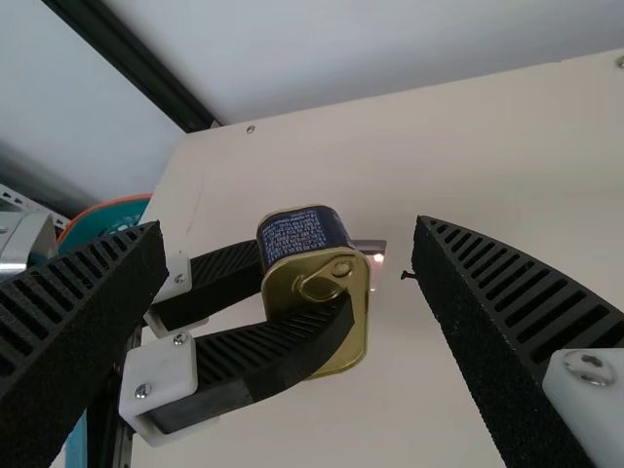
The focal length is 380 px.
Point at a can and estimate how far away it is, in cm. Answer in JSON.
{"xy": [312, 219], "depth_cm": 20.1}
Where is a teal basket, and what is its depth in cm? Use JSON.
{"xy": [117, 215], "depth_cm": 79.0}
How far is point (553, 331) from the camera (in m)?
0.071
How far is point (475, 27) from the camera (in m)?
0.412
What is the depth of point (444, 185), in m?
0.367
